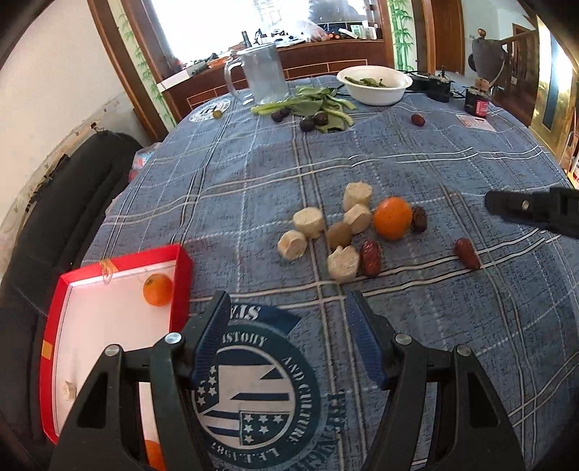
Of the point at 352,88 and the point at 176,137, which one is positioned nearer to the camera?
the point at 352,88

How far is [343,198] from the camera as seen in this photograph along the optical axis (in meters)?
0.222

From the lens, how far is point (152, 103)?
1.083 meters

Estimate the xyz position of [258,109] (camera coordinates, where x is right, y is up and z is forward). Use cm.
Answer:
(-5.9, 26.9, 40.3)

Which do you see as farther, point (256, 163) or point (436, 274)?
point (256, 163)

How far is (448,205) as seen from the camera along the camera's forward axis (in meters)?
0.185

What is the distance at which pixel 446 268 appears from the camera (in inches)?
5.94

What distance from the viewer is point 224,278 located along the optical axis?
0.195 meters

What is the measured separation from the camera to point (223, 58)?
80.5cm

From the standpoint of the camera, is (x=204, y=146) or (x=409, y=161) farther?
(x=204, y=146)

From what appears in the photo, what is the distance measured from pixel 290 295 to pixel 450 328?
0.430 ft

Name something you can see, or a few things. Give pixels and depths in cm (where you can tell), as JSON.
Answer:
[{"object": "clear jug", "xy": [262, 74]}, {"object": "red tray", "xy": [183, 275], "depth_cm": 18.7}, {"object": "round emblem", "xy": [253, 395], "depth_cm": 13.0}, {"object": "black sofa", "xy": [62, 217]}, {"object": "small orange", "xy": [157, 289], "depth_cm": 17.2}]

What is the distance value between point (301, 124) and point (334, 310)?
28.3cm

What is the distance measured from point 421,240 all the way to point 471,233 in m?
0.061

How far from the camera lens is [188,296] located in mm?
190

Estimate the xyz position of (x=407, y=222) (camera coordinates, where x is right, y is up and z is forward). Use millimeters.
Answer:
(99, 14, 163)

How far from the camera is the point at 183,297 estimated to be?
179mm

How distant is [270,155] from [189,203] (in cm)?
12.9
